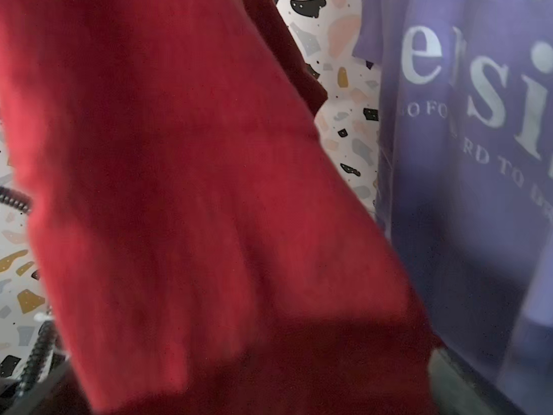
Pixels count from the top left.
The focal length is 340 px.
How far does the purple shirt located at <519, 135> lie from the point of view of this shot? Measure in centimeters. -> 15.6 cm
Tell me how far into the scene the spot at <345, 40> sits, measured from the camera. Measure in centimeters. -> 50.5 cm
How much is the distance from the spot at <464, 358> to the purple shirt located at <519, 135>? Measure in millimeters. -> 200 mm
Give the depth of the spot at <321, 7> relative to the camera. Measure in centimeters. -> 49.0 cm
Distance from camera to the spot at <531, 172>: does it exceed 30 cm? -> no
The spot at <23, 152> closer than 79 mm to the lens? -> yes
